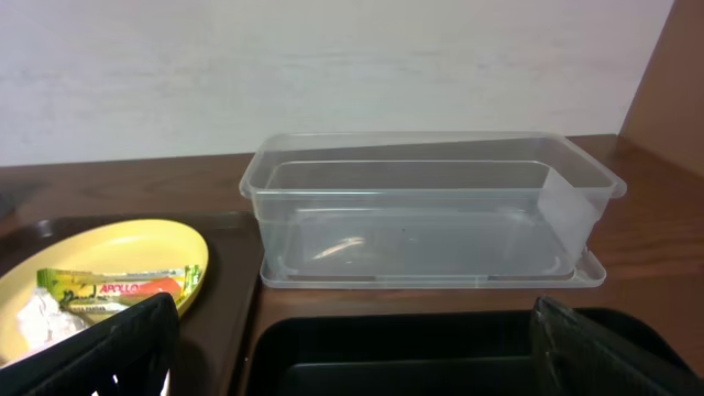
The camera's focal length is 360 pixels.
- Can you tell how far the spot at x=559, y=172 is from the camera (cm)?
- 36.4cm
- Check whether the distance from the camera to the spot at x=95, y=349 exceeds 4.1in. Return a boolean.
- false
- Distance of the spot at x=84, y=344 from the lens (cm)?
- 6.6cm
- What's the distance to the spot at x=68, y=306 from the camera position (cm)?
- 29.4cm
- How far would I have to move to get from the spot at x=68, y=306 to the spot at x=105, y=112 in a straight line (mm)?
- 382mm
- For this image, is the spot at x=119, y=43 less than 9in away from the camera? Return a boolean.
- false
